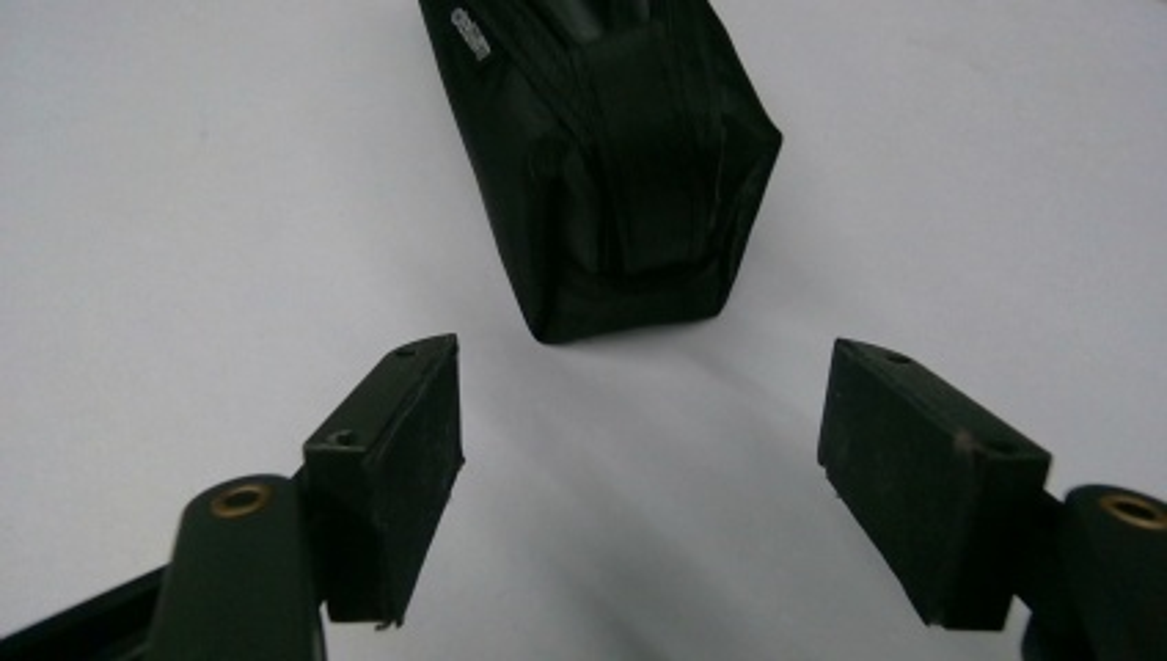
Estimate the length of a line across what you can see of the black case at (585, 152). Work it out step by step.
Real size ≈ 6.6 cm
Edge pixels: (478, 185), (757, 100)
Apparent size = √((757 - 478)² + (185 - 100)²) = 292 px
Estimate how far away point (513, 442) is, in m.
0.149
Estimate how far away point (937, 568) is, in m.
0.069
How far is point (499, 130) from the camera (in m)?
0.131
